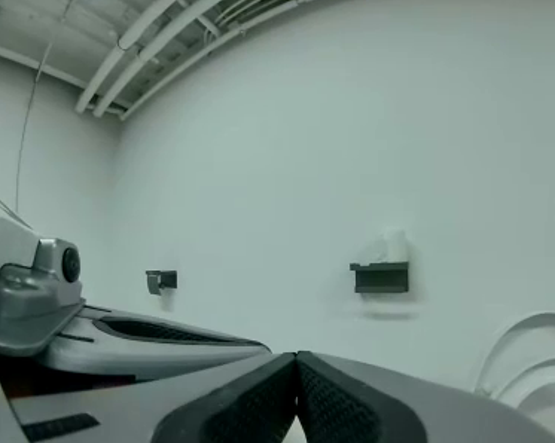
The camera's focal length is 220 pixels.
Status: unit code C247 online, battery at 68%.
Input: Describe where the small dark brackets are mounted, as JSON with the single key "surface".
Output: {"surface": "a plain pale wall"}
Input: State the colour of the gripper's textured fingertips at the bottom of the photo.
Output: The textured fingertips are black.
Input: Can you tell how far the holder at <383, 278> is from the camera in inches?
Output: 26.0
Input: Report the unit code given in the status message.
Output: The unit code is C247.
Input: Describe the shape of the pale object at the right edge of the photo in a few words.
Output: Curved, with arched outlines
